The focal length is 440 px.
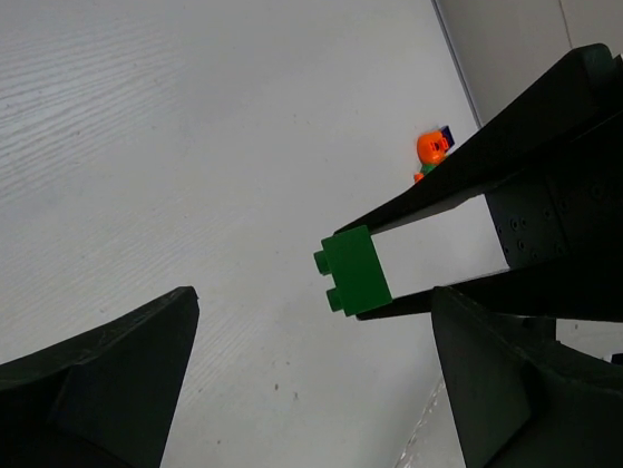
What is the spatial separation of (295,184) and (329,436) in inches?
10.33

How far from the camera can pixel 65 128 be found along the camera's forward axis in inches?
12.16

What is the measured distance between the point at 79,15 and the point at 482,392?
36.3 cm

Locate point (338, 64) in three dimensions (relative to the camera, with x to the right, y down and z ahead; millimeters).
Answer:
(32, -198, 512)

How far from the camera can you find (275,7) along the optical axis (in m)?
0.454

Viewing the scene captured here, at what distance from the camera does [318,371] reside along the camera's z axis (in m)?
0.442

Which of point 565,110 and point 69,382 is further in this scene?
point 565,110

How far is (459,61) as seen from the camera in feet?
2.467

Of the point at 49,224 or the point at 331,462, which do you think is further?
the point at 331,462

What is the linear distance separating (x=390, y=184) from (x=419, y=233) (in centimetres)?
8.4

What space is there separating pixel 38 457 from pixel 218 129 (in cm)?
34.9

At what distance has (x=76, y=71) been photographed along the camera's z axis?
31.8 cm

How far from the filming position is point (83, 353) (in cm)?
8.9

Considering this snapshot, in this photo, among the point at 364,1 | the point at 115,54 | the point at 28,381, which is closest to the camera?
the point at 28,381

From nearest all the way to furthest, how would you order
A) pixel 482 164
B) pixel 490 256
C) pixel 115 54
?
pixel 482 164 → pixel 115 54 → pixel 490 256

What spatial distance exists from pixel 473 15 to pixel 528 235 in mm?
665

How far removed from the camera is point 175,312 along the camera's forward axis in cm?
13.1

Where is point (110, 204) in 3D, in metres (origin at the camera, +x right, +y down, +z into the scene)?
(-0.147, -0.021, 0.324)

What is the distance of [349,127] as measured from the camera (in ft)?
1.682

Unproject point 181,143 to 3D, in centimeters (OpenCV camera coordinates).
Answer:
(-10.7, -7.5, 36.7)

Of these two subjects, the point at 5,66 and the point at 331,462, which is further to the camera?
the point at 331,462

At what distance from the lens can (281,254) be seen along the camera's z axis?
42.6 centimetres

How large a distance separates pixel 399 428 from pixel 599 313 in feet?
1.477
